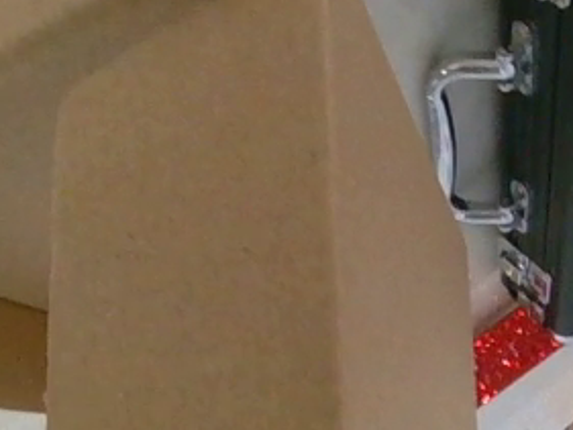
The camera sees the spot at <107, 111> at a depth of 12.3 cm.
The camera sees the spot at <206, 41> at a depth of 12.0 cm.
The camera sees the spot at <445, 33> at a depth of 34.2 cm.
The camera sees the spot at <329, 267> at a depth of 10.3 cm.
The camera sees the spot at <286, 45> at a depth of 11.5 cm.
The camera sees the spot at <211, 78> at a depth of 11.8 cm.
